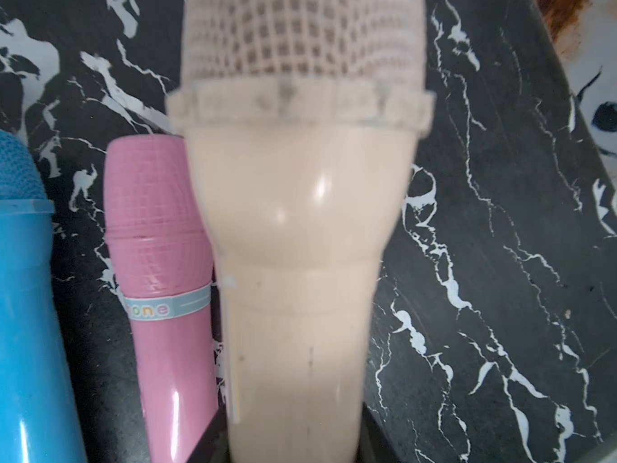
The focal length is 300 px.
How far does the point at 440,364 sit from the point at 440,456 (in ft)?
0.174

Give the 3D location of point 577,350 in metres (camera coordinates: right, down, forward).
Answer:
(0.167, 0.069, 0.193)

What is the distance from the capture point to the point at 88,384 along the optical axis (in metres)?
0.149

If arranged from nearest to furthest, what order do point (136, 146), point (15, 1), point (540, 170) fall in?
point (136, 146) → point (15, 1) → point (540, 170)

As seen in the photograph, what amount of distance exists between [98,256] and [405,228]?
16.5 cm

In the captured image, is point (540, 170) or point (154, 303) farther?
point (540, 170)

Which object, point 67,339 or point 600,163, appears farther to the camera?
point 600,163

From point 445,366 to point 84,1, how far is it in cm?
26.5

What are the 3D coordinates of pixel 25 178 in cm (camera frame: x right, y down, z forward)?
(-12.1, -2.1, 12.4)

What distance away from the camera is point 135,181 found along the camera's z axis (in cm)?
11.8

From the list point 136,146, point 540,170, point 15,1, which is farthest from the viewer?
point 540,170

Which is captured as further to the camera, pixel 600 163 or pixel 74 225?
pixel 600 163

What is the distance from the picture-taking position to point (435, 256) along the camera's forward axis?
0.586 feet

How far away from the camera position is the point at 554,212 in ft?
0.620

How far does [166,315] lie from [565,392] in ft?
0.781

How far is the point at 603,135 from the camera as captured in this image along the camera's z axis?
0.235 meters

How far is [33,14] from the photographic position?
146 millimetres

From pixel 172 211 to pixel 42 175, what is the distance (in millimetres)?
86

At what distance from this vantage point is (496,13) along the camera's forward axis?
181 millimetres

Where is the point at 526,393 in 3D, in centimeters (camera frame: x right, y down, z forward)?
(13.3, 9.3, 18.8)

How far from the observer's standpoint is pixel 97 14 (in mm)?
150

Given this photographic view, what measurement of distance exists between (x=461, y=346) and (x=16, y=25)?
284 millimetres

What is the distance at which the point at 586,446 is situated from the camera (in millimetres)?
195
